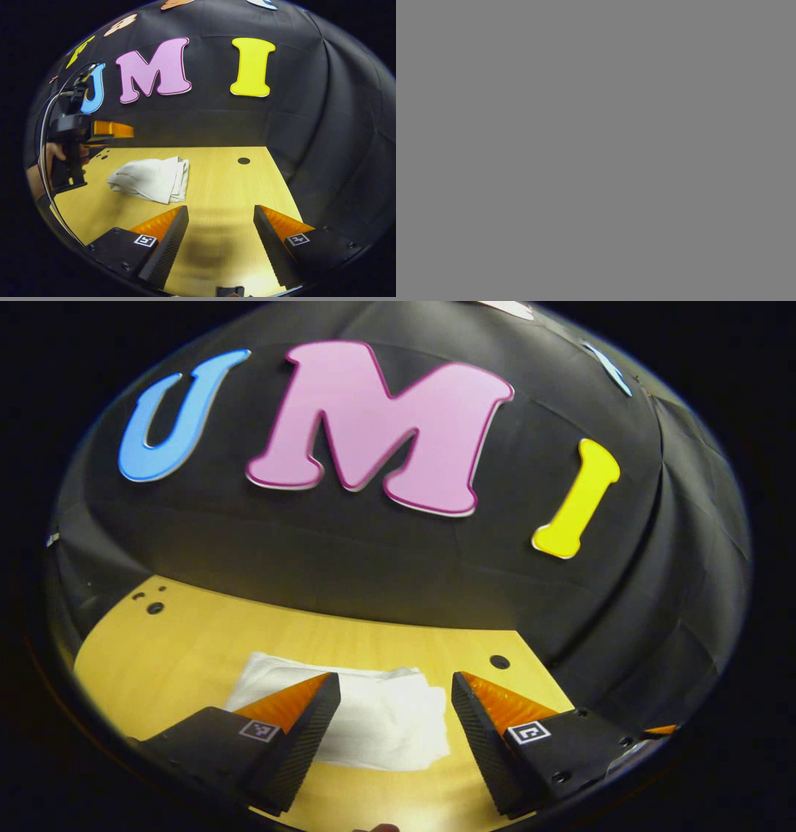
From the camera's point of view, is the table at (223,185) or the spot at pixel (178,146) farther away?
the spot at pixel (178,146)
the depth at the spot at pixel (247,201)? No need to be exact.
364 mm
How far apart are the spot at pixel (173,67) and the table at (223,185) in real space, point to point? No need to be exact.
569 mm
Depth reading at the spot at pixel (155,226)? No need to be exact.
99 mm
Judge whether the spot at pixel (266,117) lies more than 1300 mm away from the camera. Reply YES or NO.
NO
